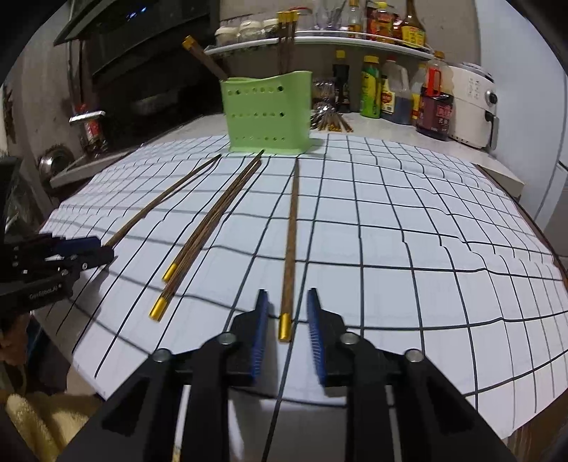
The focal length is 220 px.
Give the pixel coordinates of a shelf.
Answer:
(320, 39)

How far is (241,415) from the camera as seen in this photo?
8.1 centimetres

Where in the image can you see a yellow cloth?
(43,419)

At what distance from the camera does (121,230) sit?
195 mm

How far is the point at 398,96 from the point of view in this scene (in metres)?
0.541

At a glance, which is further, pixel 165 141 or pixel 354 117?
pixel 354 117

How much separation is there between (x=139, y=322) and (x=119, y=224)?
154mm

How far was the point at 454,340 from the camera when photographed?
0.098 meters

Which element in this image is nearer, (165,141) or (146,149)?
(146,149)

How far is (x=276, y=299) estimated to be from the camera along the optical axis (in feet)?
0.443

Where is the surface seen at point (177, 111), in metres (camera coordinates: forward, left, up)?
(0.687, 0.445, 0.532)

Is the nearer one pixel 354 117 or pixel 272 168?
pixel 272 168

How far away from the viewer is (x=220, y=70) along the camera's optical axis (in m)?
0.256

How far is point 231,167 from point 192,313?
0.757 feet

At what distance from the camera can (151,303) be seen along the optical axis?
0.131m

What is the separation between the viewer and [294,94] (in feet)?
0.863

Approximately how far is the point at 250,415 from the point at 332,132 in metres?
0.510

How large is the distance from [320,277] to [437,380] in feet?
0.343

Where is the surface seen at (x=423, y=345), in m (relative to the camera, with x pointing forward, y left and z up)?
(0.102, -0.082, -0.061)

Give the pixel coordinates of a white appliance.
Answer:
[472, 107]
